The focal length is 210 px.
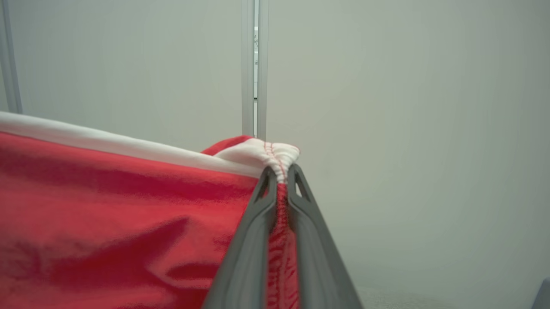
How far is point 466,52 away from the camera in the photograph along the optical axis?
0.545 m

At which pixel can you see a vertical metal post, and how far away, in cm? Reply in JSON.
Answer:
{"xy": [248, 65], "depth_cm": 64.9}

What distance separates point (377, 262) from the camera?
0.698 m

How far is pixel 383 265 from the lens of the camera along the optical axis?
695 mm

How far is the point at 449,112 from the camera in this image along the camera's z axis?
58.1 centimetres

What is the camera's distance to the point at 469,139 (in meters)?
0.584

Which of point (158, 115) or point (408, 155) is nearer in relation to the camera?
point (408, 155)

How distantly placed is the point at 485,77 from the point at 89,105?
1.267m

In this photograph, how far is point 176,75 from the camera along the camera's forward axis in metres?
0.687

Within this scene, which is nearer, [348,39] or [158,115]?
[348,39]

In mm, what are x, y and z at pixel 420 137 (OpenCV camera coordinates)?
(421, -50, 607)

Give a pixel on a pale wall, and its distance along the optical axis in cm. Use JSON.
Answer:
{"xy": [408, 107], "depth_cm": 59.8}

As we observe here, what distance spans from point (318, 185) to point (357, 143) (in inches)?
6.98

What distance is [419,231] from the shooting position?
65.7cm

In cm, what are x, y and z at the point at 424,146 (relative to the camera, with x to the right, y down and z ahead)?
(43.6, -2.2, 61.0)

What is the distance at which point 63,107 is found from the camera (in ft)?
2.545

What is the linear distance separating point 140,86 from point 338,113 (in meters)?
0.665

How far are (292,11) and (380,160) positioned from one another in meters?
0.508
